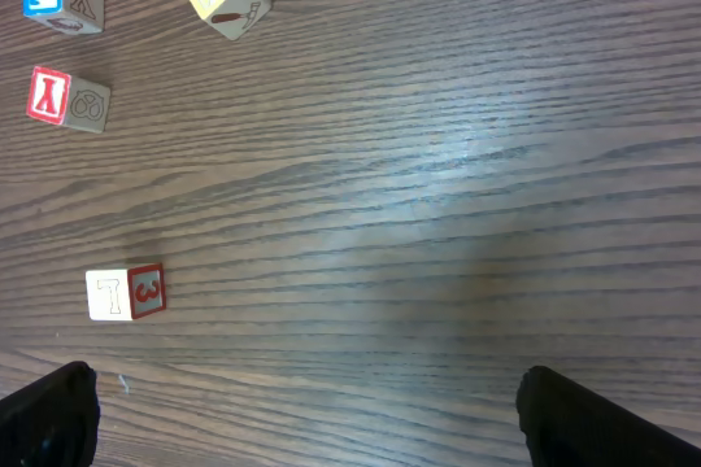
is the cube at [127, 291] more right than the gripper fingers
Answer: Nope.
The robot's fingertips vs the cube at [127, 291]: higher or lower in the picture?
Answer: Lower.
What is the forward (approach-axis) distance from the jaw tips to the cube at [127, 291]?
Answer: 127 millimeters.
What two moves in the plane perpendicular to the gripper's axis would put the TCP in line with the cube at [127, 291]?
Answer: 107 millimeters left; 56 millimeters down.
